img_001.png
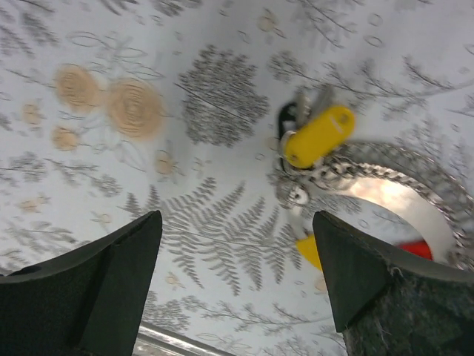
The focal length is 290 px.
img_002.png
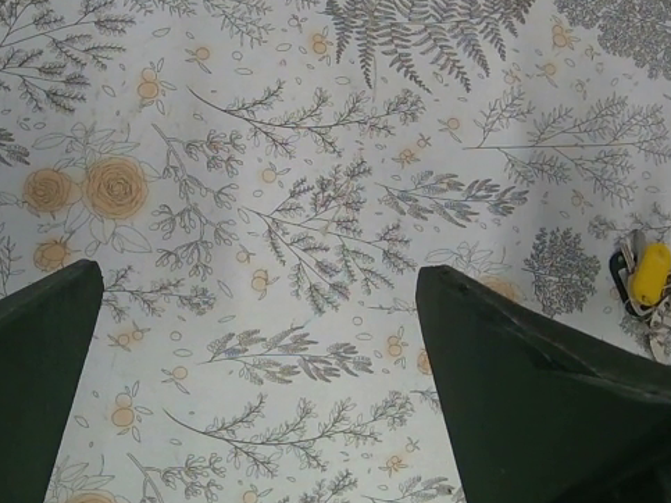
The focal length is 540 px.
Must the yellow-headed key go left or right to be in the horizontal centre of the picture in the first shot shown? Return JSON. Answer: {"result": "left"}
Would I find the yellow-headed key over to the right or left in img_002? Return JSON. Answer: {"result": "right"}
